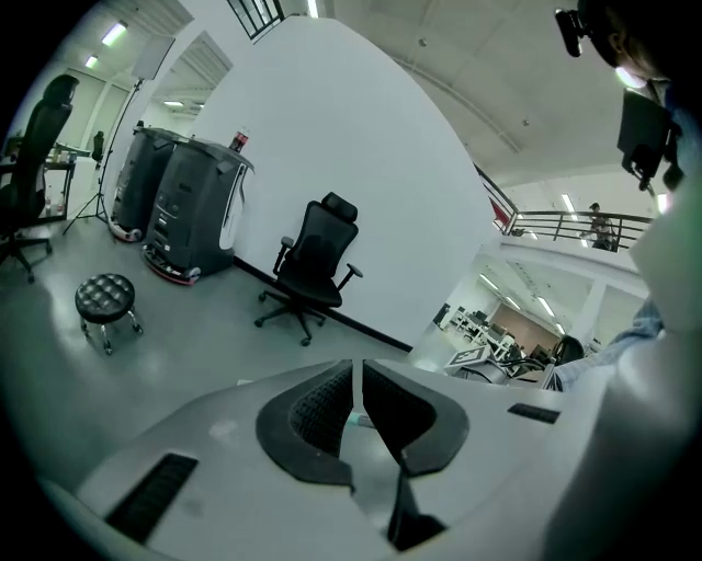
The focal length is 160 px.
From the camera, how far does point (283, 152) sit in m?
1.269

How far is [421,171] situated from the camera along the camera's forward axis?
1.387 metres

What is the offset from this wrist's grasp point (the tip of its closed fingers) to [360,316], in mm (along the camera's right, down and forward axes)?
(62, 355, 1734)

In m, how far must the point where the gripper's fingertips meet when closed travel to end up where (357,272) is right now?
1.169

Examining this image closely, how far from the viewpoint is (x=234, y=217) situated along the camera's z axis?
1235mm

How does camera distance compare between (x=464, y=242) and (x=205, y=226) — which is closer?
(x=205, y=226)

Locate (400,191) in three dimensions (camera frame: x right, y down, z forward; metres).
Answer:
(0.449, -0.859, 1.449)

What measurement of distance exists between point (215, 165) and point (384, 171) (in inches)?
54.41

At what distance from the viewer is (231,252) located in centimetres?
145.4

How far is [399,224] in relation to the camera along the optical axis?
1551 mm

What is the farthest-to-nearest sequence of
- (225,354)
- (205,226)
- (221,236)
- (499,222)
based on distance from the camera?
(499,222)
(221,236)
(205,226)
(225,354)

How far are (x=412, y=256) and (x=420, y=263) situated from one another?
0.118 meters

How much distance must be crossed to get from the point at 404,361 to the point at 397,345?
225mm

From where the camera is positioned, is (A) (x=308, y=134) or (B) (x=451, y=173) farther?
(B) (x=451, y=173)

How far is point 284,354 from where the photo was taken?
3.446 feet

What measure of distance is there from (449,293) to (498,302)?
591.3 centimetres

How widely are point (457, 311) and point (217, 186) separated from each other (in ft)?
22.127

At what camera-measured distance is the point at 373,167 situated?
136.9cm

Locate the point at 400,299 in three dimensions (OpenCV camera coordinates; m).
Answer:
(0.523, 0.219, 1.805)

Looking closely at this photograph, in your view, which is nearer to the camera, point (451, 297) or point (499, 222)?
point (499, 222)

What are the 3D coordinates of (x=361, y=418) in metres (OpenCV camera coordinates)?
(0.013, 0.258, 0.256)

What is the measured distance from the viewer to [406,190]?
4.741ft

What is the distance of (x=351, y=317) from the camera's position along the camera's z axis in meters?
1.844

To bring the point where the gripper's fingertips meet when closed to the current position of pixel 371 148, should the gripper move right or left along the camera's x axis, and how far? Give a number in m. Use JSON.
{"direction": "right", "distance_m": 0.152}

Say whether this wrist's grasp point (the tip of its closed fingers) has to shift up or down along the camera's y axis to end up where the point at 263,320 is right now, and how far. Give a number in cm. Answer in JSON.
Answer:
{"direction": "down", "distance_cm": 25.0}

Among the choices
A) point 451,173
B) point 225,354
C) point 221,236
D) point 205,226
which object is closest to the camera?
point 225,354

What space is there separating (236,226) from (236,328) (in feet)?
3.170
